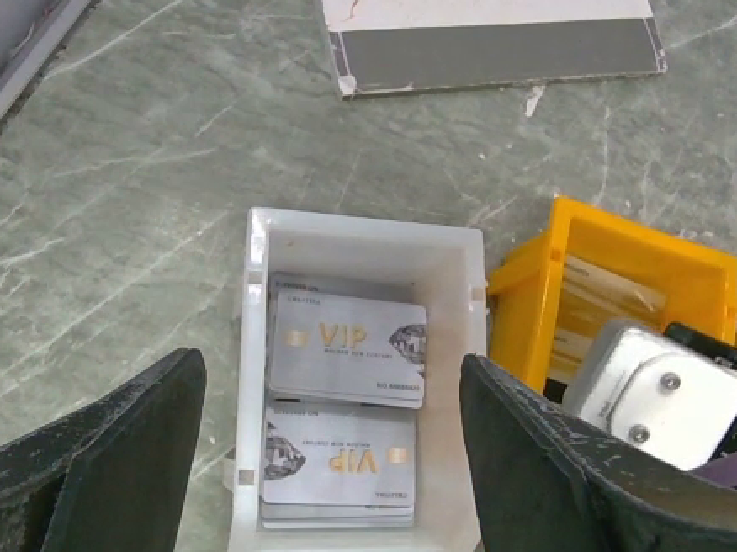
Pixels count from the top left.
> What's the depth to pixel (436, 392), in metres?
0.360 metres.
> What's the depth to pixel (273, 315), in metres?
0.359 metres.
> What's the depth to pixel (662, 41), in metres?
0.519 metres.
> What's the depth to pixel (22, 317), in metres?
0.342 metres.
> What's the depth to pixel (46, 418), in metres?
0.334 metres.
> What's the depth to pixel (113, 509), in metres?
0.091 metres.
